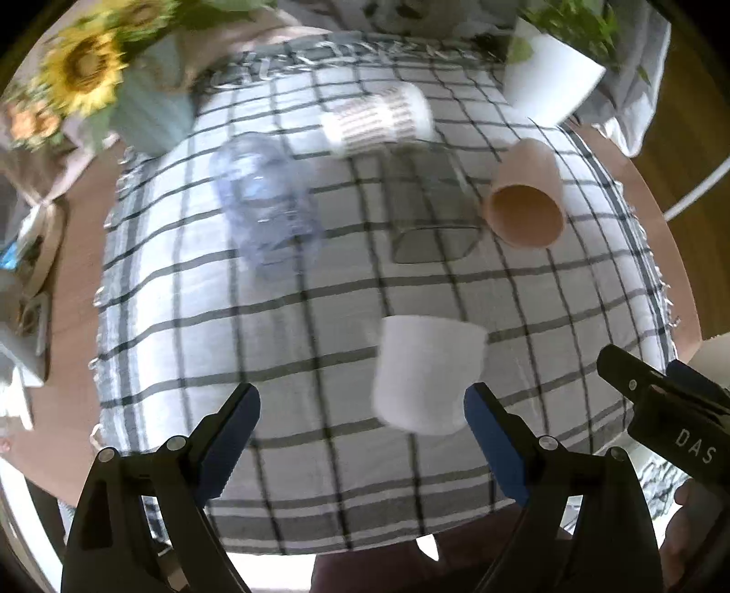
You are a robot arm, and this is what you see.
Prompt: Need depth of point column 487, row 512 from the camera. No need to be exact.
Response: 17cm

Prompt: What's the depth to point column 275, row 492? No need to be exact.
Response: 18cm

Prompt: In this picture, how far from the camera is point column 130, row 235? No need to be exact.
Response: 23cm

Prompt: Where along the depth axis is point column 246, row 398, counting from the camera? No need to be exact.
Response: 9cm

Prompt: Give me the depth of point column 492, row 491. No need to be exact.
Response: 18cm

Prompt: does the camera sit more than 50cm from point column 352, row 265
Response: nope

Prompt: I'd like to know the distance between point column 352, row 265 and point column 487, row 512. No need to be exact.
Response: 24cm

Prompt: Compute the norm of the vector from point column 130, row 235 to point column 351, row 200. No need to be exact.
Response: 26cm

